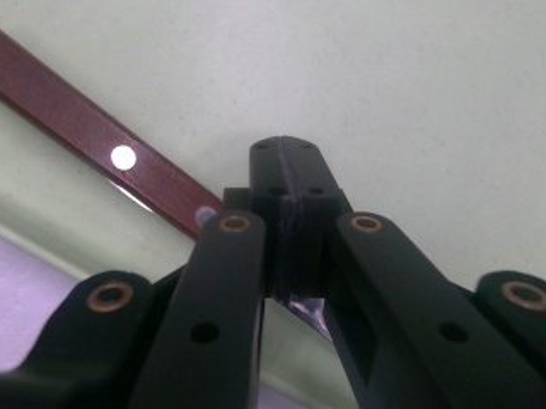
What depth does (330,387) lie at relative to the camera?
103 mm

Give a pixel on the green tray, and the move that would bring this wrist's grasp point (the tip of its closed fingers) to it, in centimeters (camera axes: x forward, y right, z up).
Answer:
(446,87), offset (1.2, 5.6, 3.3)

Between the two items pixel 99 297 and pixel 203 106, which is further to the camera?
pixel 203 106

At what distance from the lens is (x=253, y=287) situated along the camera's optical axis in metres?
0.06

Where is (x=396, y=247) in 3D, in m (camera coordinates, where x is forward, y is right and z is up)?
(0.073, 0.024, -0.008)

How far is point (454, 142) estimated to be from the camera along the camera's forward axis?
11.9 centimetres

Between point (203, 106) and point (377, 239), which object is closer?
point (377, 239)

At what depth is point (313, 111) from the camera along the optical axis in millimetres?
114

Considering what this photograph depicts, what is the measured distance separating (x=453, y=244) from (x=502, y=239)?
0.054ft

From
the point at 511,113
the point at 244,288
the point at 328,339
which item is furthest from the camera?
the point at 511,113

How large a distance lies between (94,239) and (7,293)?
30 mm

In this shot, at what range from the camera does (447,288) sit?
0.06 m

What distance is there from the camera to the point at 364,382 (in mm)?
70

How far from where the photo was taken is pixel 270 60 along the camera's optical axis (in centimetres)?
11.5

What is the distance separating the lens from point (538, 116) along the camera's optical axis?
12.4 centimetres

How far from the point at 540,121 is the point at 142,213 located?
0.422ft

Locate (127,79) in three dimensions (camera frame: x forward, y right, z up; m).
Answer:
(0.109, -0.044, 0.038)

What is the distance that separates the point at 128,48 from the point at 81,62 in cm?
1.5

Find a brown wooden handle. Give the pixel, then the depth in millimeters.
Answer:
(70,128), 102 millimeters
